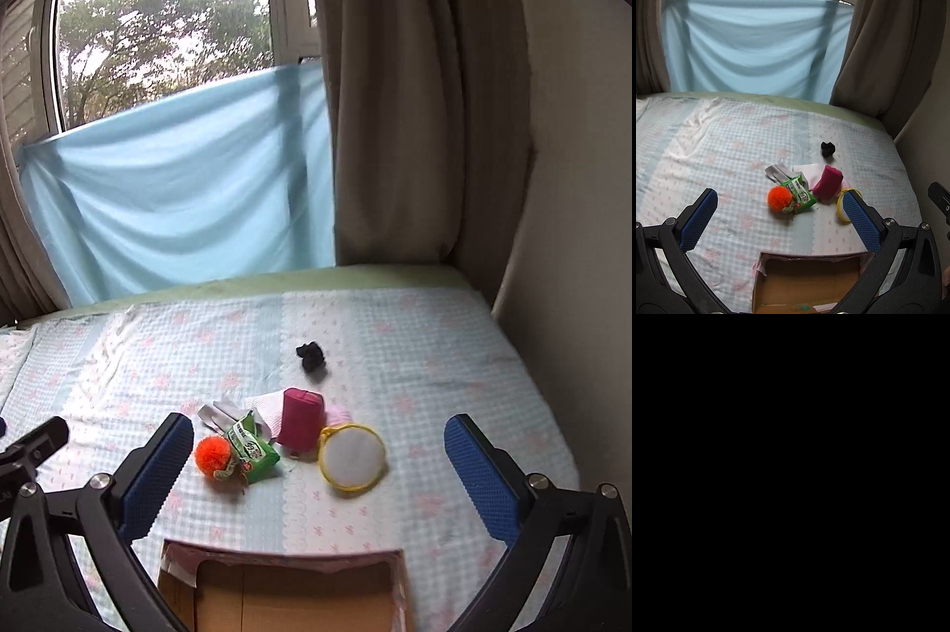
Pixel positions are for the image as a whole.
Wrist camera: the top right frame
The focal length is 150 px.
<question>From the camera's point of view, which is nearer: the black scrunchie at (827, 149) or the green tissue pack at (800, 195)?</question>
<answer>the green tissue pack</answer>
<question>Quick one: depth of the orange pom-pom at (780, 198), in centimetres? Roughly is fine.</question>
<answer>40cm</answer>
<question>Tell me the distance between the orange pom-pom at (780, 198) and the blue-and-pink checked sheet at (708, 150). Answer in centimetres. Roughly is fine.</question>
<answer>33cm</answer>
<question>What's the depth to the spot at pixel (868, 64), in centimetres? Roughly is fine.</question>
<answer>59cm</answer>
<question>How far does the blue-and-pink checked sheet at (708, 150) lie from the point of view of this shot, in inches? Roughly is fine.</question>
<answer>19in</answer>
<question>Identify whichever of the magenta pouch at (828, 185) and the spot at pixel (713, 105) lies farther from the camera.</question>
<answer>the spot at pixel (713, 105)</answer>
